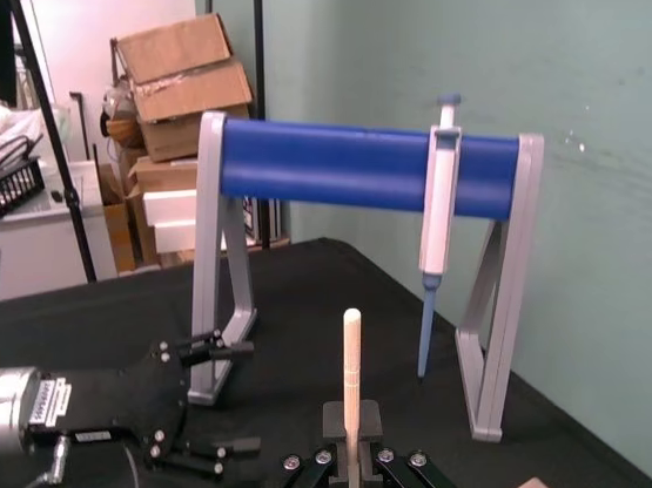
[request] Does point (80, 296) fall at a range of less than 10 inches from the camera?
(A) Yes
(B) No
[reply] (B)
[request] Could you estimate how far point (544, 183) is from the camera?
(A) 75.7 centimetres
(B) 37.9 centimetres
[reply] (A)
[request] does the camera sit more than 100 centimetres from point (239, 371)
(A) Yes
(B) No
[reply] (B)
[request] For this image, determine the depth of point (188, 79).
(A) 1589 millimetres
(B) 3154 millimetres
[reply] (A)
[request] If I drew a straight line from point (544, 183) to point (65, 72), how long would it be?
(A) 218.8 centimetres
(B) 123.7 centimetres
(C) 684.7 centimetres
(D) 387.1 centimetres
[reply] (A)
